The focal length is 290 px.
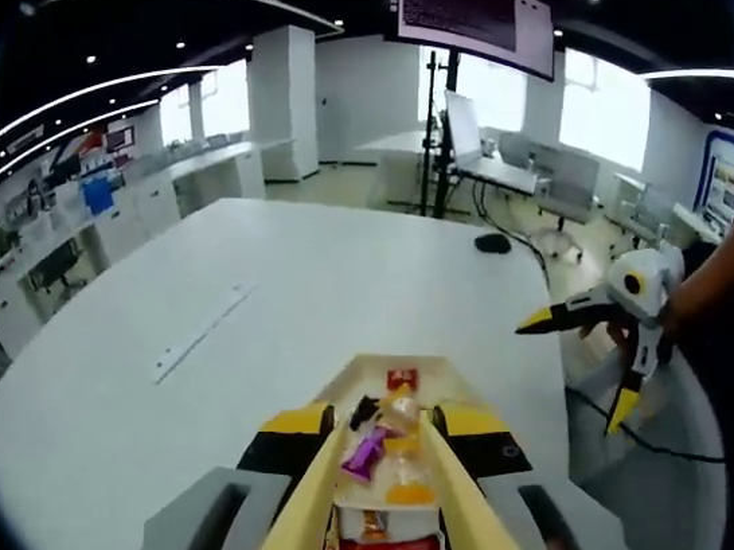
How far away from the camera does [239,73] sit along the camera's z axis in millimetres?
3978

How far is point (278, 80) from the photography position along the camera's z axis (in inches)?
129.89

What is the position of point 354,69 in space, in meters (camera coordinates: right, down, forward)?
(-0.259, -3.442, 3.850)

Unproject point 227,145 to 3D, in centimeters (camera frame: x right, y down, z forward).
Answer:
(-229.0, -211.2, 390.9)

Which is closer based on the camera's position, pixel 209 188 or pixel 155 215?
pixel 155 215

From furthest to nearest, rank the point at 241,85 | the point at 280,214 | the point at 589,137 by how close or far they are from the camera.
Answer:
the point at 241,85, the point at 589,137, the point at 280,214

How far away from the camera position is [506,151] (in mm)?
3589

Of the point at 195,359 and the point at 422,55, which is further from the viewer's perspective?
the point at 422,55

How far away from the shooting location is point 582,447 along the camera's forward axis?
0.232m

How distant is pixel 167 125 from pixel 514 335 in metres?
6.760

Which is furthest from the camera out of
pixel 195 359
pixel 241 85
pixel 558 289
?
pixel 241 85

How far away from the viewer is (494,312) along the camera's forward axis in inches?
18.31

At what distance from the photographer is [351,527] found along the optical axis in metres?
0.195

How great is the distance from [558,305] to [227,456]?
0.437 metres

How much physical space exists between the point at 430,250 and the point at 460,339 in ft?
0.929

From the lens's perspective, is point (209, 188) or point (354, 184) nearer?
point (209, 188)

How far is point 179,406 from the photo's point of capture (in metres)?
0.305

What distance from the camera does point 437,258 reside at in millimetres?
623

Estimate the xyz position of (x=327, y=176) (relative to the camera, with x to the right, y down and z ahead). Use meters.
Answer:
(-0.638, -1.556, 4.304)

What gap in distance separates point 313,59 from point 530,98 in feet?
11.206

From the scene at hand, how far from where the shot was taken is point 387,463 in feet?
0.783

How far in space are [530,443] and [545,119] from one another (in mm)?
4707

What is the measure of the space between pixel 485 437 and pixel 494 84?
476.4 centimetres
